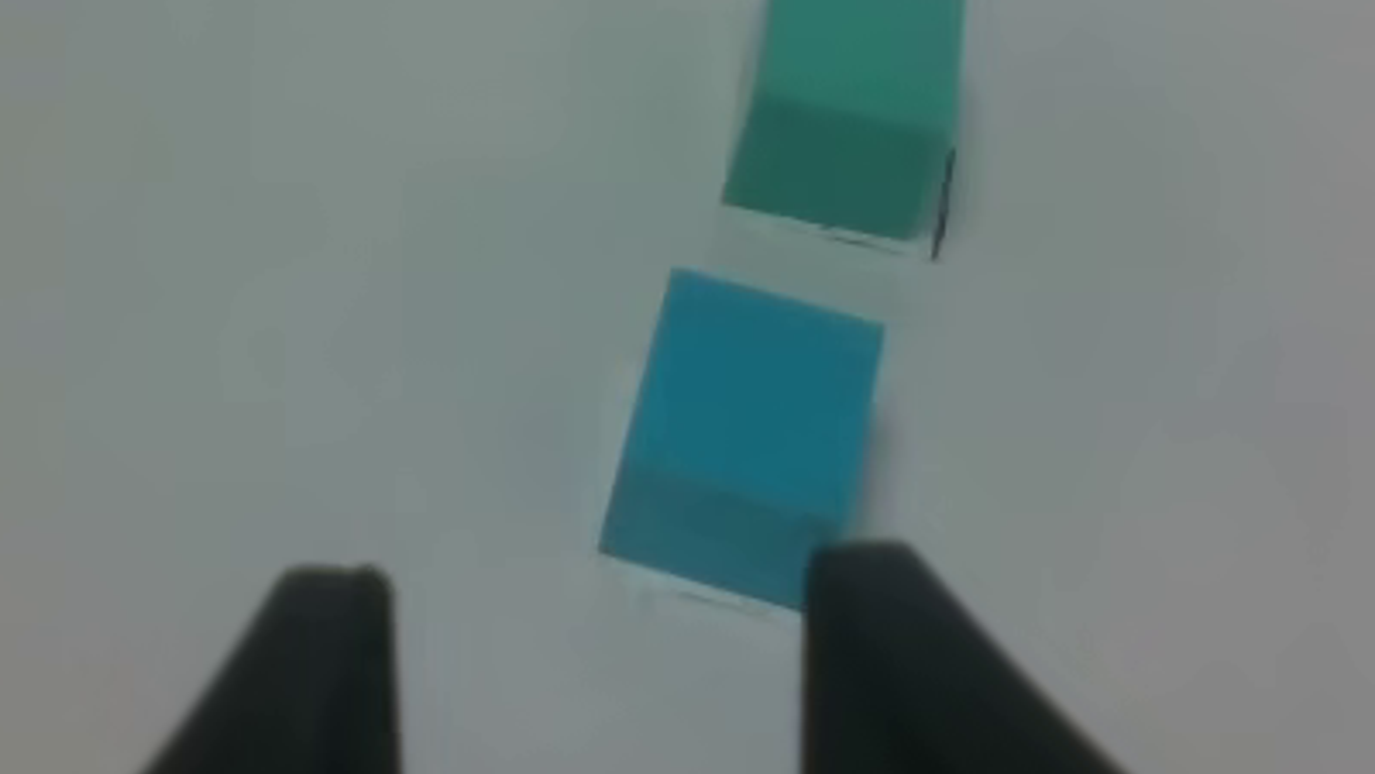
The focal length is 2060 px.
1. How wide do my fingers need to spread to hold the sky-blue cube seen at (x=747, y=431), in meters? Round it.
0.04 metres
2. Quick check: how far is the sky-blue cube seen at (x=747, y=431) from the teal-green cube seen at (x=850, y=91), in meters? Round it.
0.08 metres
3. Say the depth of the teal-green cube seen at (x=850, y=91). (in meters) Round it.
0.40 metres
4. Say the depth of the sky-blue cube seen at (x=747, y=431). (in meters) Round it.
0.35 metres
